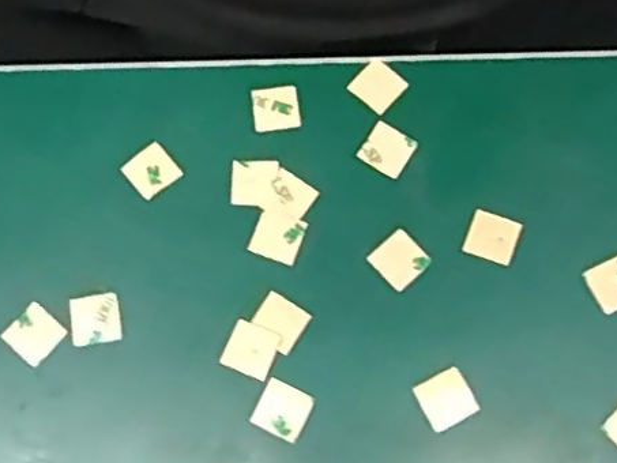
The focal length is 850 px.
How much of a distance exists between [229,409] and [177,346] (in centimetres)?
2.6

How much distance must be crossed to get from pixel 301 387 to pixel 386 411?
2.8 centimetres

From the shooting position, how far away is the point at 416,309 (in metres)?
0.27

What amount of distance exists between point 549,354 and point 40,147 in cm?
18.5

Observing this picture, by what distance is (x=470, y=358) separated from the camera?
0.879 feet

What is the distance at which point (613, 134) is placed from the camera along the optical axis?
0.29 m

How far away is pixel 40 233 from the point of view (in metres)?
0.28

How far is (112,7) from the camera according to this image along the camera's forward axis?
40.2 centimetres

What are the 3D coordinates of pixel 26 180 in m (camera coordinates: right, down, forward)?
(-0.097, -0.018, 0.292)

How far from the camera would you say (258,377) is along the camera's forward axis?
0.27 metres

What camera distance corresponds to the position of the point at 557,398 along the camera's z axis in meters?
0.27

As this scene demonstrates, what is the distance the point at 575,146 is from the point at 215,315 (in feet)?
0.44

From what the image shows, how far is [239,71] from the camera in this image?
296 mm

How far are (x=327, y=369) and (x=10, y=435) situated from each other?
10.2cm

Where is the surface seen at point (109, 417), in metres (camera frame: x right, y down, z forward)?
(-0.063, 0.059, 0.268)

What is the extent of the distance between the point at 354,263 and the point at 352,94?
0.195 ft

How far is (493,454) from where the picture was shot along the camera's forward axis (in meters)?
0.26

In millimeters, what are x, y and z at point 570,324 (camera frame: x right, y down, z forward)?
(84, 30, 270)
